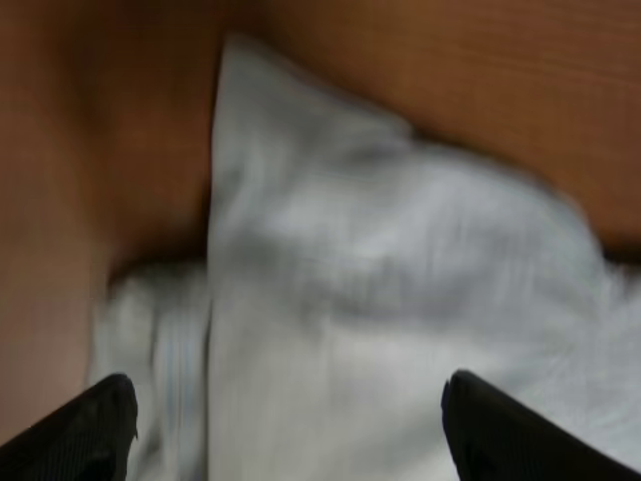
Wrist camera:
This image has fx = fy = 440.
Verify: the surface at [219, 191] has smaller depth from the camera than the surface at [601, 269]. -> Yes
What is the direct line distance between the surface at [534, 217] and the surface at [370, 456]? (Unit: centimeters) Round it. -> 15 centimeters
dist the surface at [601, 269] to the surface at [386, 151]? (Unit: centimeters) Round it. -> 15 centimeters
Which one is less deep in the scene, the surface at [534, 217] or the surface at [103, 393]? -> The surface at [103, 393]
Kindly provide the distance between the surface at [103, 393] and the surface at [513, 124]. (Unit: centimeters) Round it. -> 21 centimeters
